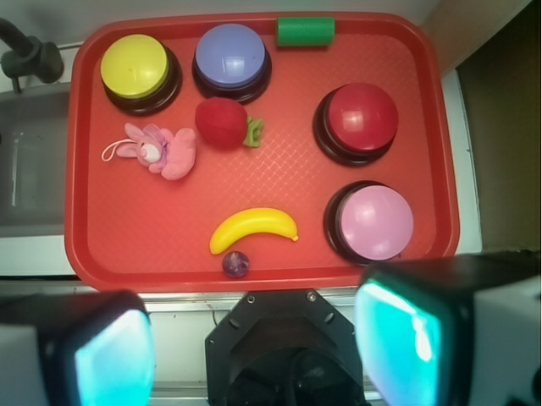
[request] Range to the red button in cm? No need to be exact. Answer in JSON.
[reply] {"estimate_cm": 27}
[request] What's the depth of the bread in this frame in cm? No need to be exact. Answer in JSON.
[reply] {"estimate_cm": null}
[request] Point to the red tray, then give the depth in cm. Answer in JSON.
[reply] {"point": [279, 169], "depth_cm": 30}
